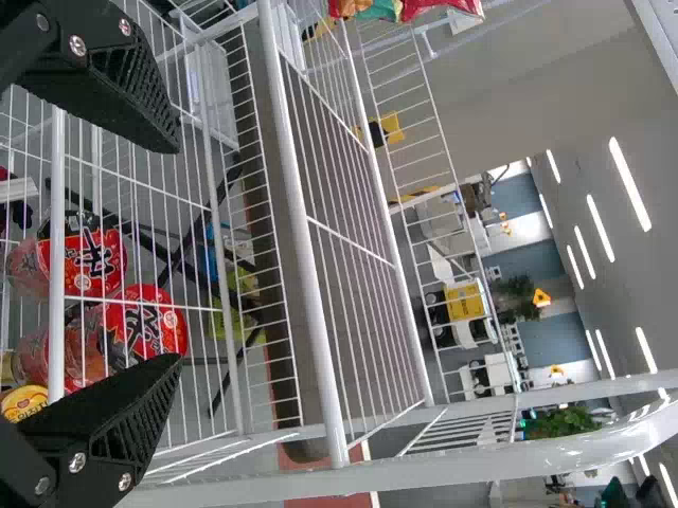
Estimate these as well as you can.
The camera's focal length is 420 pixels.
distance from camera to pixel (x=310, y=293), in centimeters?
29.2 cm.
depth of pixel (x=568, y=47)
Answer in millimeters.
1480 mm.
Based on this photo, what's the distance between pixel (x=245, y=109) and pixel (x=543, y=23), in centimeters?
137.6 cm.
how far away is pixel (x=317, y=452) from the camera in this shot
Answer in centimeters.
55.2 cm.
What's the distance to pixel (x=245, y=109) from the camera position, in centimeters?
69.6 cm.
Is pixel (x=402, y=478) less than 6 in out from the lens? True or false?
False.
